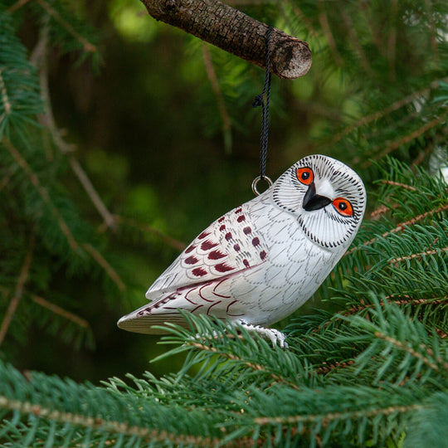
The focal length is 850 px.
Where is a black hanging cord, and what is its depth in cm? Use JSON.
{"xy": [264, 104], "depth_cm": 35.0}
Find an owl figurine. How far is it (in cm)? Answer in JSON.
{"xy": [262, 253], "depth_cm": 31.8}
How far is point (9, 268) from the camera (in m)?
0.481
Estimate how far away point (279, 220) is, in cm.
32.4
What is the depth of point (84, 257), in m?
0.455
